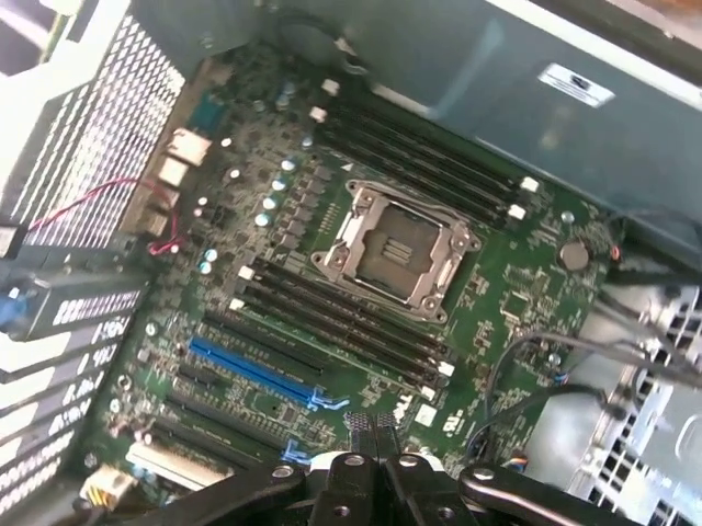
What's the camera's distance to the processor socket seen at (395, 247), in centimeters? Roughly 30.4 cm from the viewpoint.
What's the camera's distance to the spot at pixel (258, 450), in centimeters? Roughly 30.2 cm from the viewpoint.
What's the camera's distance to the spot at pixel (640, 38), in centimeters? Roughly 15.5 cm from the viewpoint.
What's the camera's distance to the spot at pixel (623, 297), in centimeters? Roughly 32.9 cm from the viewpoint.
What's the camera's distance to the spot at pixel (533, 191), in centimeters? Roughly 28.9 cm from the viewpoint.
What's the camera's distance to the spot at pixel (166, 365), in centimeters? Roughly 30.1 cm from the viewpoint.
